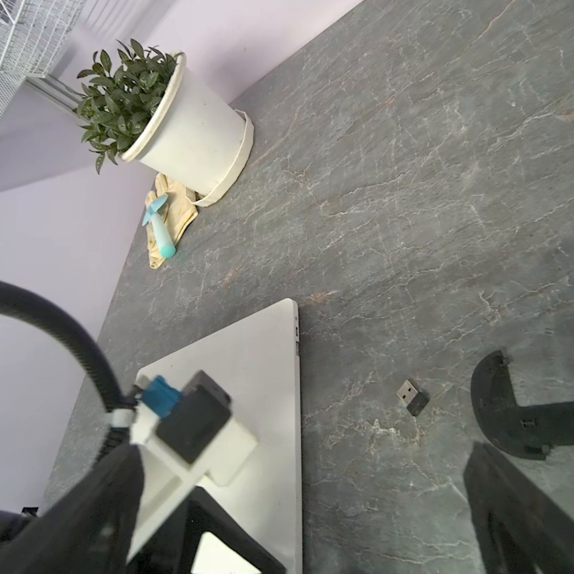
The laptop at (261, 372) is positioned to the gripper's left.
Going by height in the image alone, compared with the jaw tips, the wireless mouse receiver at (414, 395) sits higher.
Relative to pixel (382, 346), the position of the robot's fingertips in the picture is lower.
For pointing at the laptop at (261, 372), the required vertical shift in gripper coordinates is down.
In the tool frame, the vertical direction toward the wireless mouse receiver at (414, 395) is down.
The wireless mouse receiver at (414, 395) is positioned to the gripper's right.
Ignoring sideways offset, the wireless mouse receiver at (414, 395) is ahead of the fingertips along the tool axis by 122 mm.
